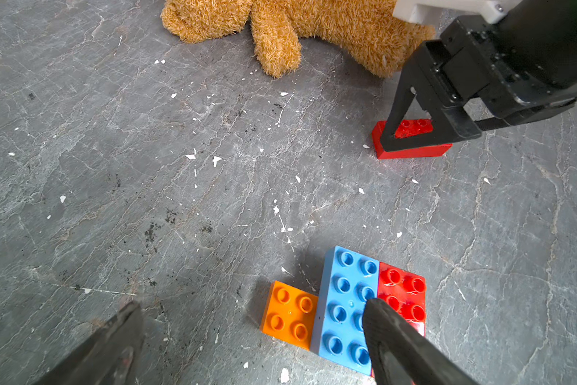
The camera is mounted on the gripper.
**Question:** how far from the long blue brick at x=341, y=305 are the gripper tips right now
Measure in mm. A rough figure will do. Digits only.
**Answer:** 83

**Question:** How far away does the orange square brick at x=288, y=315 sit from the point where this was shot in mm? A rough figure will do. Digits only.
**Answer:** 167

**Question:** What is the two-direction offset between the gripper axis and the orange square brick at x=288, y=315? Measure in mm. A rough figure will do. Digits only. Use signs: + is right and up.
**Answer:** 23, -64

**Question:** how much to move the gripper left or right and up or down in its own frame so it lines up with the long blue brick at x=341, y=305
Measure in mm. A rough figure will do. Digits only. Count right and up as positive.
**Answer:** 54, -47

